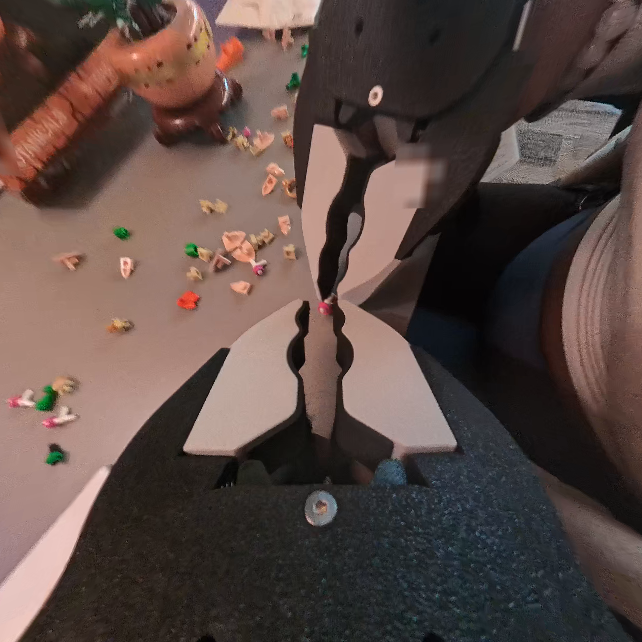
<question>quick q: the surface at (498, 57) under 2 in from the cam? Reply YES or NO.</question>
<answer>NO</answer>
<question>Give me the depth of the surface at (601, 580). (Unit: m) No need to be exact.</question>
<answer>The camera sees the surface at (601, 580) at a depth of 0.13 m.</answer>
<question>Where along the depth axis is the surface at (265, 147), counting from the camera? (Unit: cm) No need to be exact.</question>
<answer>The depth of the surface at (265, 147) is 24 cm.</answer>
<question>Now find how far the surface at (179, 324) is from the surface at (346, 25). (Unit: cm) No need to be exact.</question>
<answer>In the real scene, the surface at (346, 25) and the surface at (179, 324) are separated by 18 cm, point to point.</answer>
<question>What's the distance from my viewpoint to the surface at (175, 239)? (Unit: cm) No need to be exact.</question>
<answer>Measured from the camera, the surface at (175, 239) is 22 cm away.</answer>
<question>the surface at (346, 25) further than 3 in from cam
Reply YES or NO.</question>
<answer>YES</answer>
